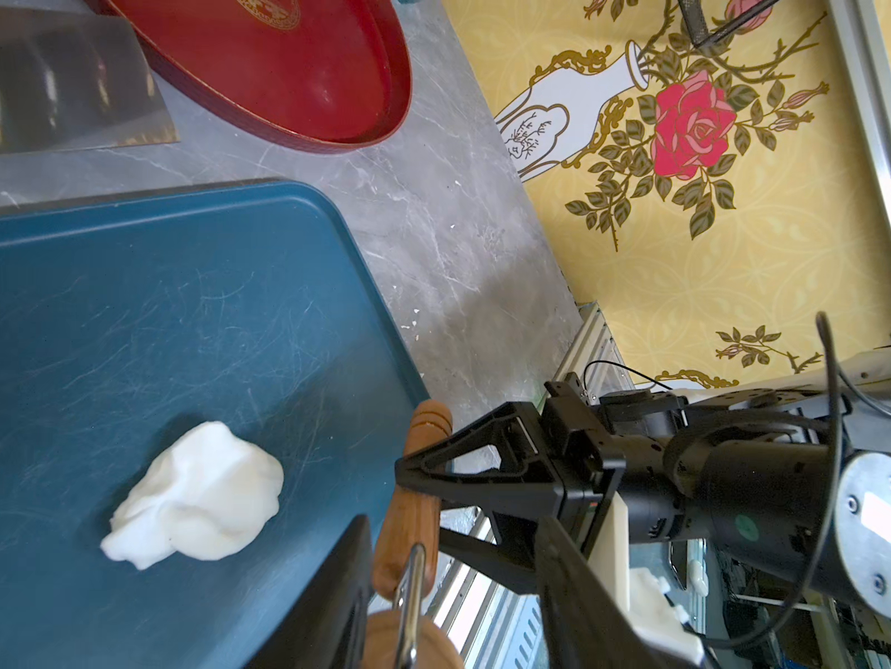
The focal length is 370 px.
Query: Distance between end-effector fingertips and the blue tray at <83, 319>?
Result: 8.5 inches
